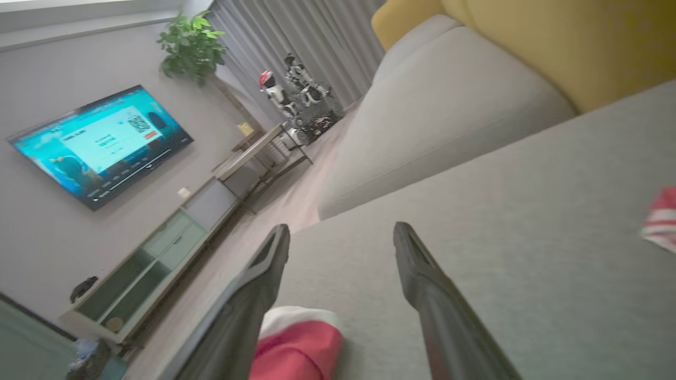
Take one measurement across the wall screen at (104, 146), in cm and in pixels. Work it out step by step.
True size ≈ 73.7 cm
Opposite edges: (78, 109), (131, 184)
Size in pixels = √((131 − 78)² + (184 − 109)²) = 92 px
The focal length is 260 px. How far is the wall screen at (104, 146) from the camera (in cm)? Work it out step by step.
Depth = focal length × true size ÷ size in pixels = 260 × 73.7 ÷ 92 = 208.3 cm
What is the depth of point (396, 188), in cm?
54.2
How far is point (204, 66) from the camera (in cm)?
300.9
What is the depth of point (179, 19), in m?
2.835
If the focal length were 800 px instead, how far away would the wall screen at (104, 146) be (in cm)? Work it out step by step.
Depth = focal length × true size ÷ size in pixels = 800 × 73.7 ÷ 92 = 640.9 cm
